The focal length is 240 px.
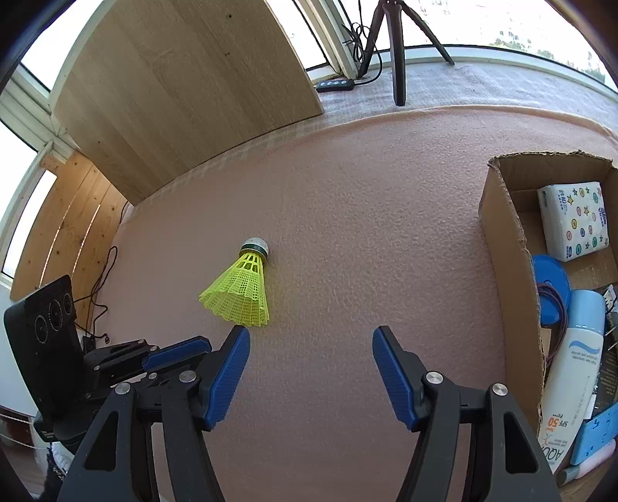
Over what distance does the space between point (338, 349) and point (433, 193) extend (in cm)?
15.5

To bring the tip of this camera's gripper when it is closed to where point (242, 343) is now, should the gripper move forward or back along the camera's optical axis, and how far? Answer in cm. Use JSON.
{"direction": "back", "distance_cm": 2.6}

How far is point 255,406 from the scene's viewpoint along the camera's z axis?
180 millimetres

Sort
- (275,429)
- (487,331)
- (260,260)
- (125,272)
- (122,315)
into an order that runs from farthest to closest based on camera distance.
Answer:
(125,272) > (122,315) > (260,260) > (275,429) > (487,331)

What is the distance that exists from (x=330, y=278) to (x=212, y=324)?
0.136 metres

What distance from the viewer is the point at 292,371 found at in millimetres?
180

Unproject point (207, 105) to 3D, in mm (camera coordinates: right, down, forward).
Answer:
(-164, -259, 290)

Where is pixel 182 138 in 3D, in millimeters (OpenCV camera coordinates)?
(-234, -236, 345)

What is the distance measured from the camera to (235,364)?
9.1cm

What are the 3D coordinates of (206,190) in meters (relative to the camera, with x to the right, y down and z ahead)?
(-0.165, -0.123, 0.342)

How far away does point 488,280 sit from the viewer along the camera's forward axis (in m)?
0.141

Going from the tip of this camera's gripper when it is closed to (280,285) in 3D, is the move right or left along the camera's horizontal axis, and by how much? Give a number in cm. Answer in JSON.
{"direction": "left", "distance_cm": 2.8}

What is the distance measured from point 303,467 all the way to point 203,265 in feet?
0.801

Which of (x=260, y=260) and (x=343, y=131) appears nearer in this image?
(x=260, y=260)

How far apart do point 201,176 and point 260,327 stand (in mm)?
314

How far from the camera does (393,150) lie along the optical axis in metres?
0.220

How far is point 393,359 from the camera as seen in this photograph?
0.276 feet

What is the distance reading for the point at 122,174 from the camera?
1.355ft

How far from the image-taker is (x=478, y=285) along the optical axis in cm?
14.4

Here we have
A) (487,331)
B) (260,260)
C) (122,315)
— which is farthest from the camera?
(122,315)

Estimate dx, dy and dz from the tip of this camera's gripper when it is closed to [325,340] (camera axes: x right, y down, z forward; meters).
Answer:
(0.010, 0.020, 0.050)

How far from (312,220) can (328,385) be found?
149 millimetres

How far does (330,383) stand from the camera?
164mm

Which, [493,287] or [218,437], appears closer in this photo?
[493,287]

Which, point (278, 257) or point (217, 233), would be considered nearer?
point (278, 257)

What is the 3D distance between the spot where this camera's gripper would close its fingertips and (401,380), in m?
0.064

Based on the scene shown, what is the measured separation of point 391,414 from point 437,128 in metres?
0.284
